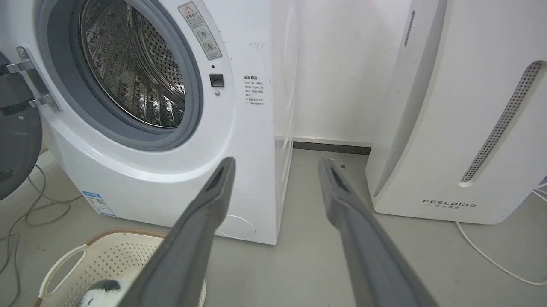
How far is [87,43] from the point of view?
457 millimetres

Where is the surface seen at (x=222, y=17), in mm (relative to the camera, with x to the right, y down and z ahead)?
(-66, -182, 276)

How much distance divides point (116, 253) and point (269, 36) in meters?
0.624

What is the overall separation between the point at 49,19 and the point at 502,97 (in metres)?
0.864

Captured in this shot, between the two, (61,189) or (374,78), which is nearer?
(374,78)

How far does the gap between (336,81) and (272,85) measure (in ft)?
1.813

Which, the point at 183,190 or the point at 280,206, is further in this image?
the point at 280,206

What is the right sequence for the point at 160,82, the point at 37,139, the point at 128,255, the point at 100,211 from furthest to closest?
the point at 100,211 → the point at 160,82 → the point at 128,255 → the point at 37,139

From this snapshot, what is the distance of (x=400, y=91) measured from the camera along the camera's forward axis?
527 mm

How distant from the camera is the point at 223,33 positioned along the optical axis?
0.945ft

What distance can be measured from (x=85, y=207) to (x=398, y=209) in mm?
1092

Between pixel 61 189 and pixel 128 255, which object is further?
pixel 61 189

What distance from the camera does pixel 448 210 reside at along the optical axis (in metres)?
0.609

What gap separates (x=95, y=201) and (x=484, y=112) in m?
1.057

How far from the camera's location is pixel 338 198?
0.281 ft

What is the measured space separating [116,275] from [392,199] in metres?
0.798

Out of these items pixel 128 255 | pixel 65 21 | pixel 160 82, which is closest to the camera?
pixel 65 21

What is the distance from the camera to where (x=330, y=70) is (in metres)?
0.772

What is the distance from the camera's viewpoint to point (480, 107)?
415 millimetres

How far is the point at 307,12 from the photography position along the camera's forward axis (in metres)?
0.678

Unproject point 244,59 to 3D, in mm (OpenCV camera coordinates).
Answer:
(-39, -137, 303)

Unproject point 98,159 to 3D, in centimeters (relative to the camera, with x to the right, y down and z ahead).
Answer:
(-43.6, 1.4, 51.9)

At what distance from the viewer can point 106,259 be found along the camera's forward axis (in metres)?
0.510
